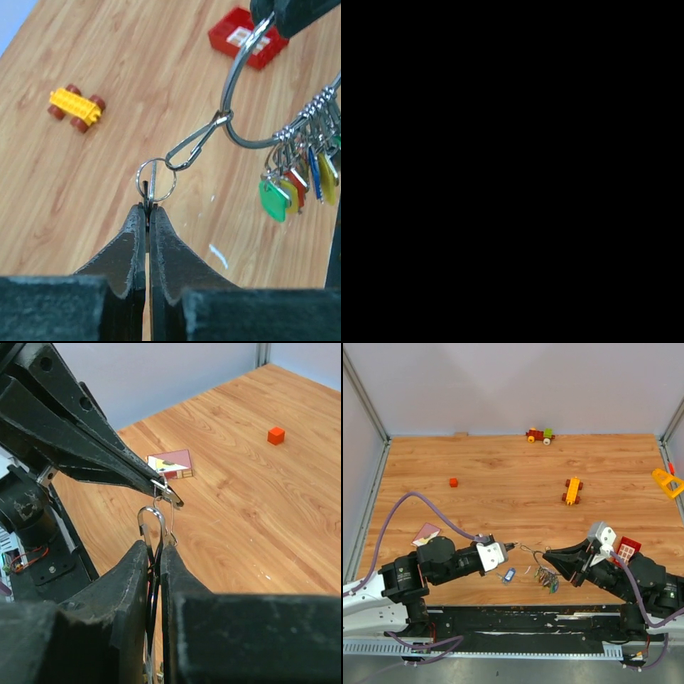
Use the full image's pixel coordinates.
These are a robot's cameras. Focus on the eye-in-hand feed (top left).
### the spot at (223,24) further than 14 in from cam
yes

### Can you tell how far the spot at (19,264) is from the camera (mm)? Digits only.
470

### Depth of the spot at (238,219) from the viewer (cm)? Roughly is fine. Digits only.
41

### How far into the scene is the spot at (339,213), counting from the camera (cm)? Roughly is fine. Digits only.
38

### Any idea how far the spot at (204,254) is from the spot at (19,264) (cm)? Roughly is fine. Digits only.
26

